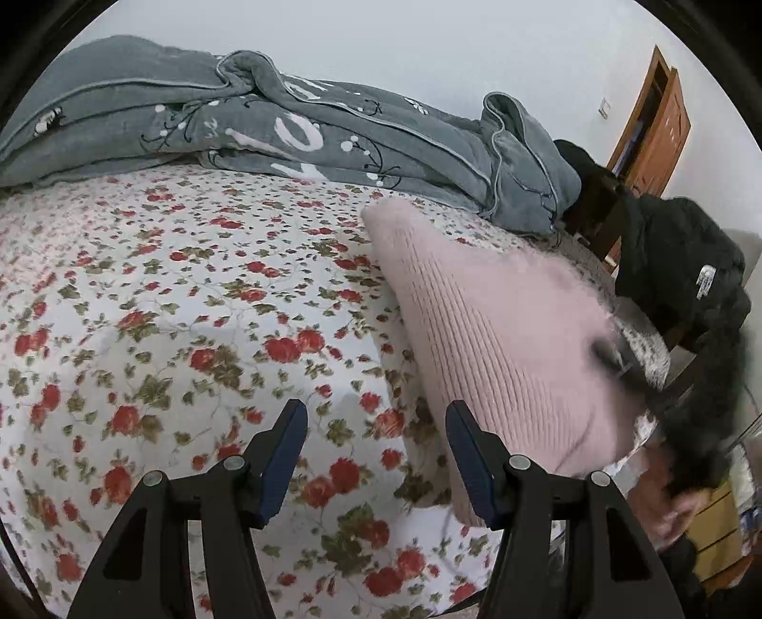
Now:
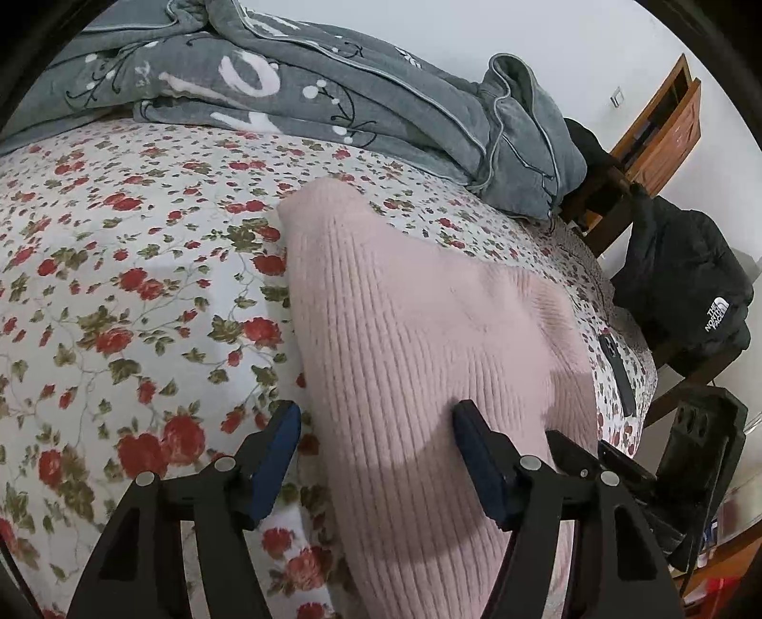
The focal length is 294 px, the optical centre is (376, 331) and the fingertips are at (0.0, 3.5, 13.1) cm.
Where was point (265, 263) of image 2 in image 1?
[343, 263]
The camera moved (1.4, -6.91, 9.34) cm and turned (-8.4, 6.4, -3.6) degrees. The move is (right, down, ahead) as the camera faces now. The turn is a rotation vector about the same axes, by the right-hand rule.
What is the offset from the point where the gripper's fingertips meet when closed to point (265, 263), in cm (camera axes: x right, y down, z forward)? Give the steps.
Same point in image 1: (343, 263)
Lens distortion: small
Corrected for the turn = (343, 263) rotated by (8.4, -6.4, 3.6) degrees = (313, 211)
Shift in y = 211 - 263 = -52 px
Pixels from centre = 211 - 331 = -120 px
Depth = (focal length × move down - pixels from centre × move ahead) / shift = (294 × (-6.91) - (-120) × 9.34) / (-52) = (-2031.54 - (-1120.8)) / (-52) = -910.74 / (-52) = 17.5 cm
Right of the camera ≈ -7.1 cm
Down from the camera ≈ -4.3 cm
Offset = (right, down, depth) - fingertips = (-7.1, -4.3, 17.5) - (0.0, 3.5, 13.1) = (-7.1, -7.8, 4.4) cm
Would the fingertips close on that exact spot? no
